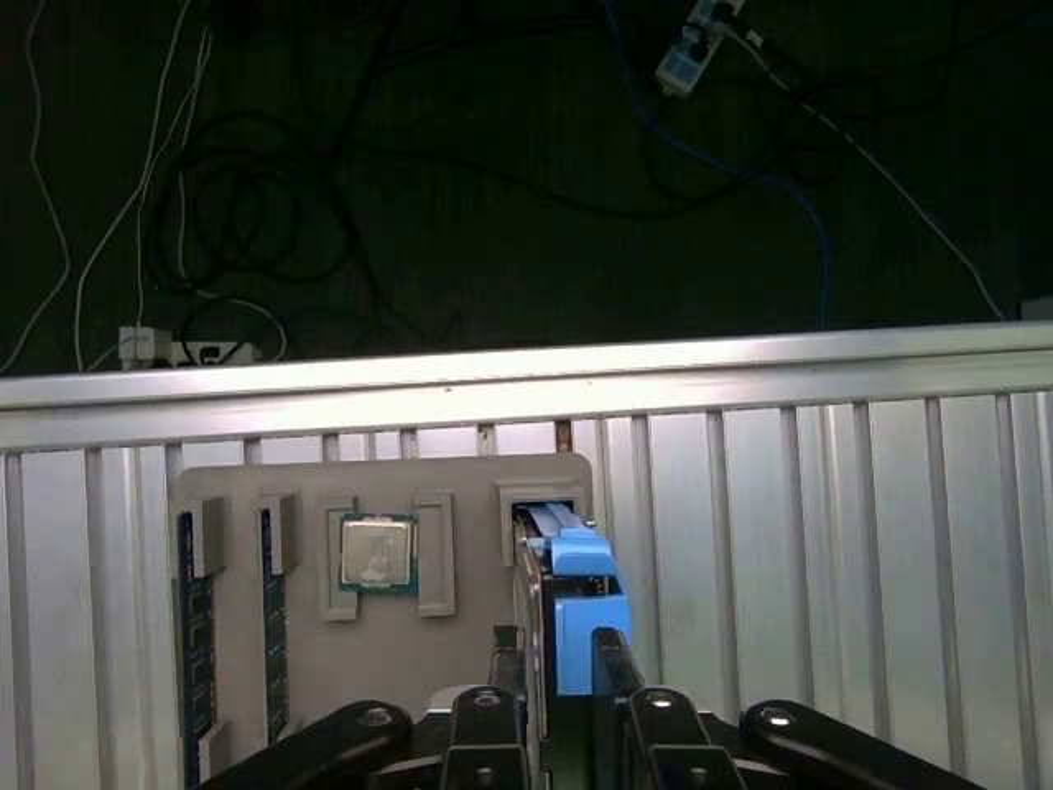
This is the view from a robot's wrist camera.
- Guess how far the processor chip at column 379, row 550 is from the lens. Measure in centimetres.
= 31.2
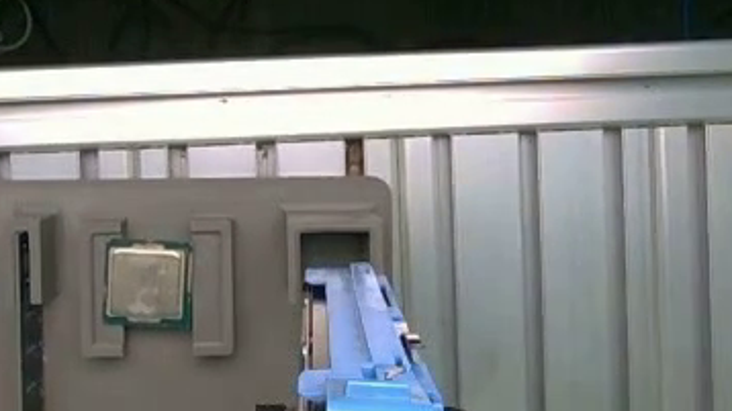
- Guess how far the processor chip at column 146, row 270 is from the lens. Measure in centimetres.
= 34.6
